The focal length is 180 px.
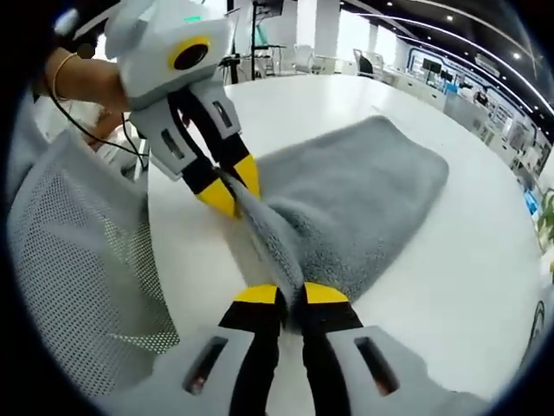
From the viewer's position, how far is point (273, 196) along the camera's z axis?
0.188 meters

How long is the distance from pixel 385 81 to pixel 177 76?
3193 mm

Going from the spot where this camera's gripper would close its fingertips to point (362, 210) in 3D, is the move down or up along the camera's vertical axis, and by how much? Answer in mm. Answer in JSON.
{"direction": "up", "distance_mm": 48}

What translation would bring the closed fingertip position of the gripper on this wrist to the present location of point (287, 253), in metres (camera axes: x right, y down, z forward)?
(-0.010, -0.018, 0.003)

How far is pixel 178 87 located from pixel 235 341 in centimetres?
15.8

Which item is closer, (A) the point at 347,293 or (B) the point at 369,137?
(A) the point at 347,293

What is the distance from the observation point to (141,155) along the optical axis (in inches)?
11.91

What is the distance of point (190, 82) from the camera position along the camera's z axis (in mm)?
105

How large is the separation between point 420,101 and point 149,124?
108.7cm

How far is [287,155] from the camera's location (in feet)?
0.760

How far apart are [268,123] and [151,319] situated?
342mm

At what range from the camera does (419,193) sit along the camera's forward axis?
7.59 inches

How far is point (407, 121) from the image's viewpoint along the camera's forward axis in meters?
0.390

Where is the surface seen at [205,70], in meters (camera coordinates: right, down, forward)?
(-0.059, -0.096, 0.098)

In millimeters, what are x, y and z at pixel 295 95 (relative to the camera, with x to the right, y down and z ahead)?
(28, -302, 455)

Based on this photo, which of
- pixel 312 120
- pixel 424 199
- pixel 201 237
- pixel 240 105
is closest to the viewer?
pixel 201 237

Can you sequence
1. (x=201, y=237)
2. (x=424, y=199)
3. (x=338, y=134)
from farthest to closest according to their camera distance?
(x=338, y=134)
(x=424, y=199)
(x=201, y=237)

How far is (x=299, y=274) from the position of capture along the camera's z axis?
122mm

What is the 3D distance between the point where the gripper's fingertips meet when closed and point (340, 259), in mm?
37

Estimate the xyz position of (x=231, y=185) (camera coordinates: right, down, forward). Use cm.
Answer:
(-4.5, -1.4, 14.6)

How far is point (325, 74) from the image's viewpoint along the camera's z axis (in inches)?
130.39

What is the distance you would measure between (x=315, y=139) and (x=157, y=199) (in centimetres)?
23.3

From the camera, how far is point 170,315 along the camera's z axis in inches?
4.36

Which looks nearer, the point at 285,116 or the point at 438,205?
the point at 438,205

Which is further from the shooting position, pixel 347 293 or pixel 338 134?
pixel 338 134

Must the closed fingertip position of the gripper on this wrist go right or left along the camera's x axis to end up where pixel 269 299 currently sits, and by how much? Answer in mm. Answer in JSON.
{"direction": "left", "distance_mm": 20}

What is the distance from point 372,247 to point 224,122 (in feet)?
0.557
